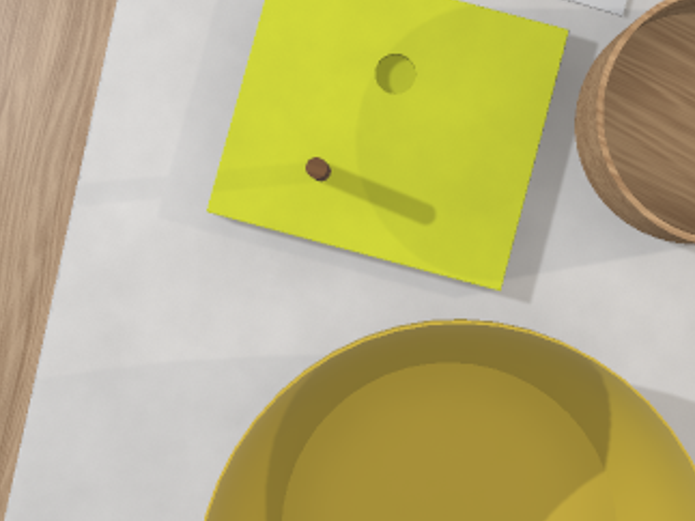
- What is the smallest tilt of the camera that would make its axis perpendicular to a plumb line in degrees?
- 88°
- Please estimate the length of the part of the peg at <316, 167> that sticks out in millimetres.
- 47 millimetres
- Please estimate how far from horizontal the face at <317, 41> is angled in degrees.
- 0°
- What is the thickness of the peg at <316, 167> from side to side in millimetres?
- 11 millimetres
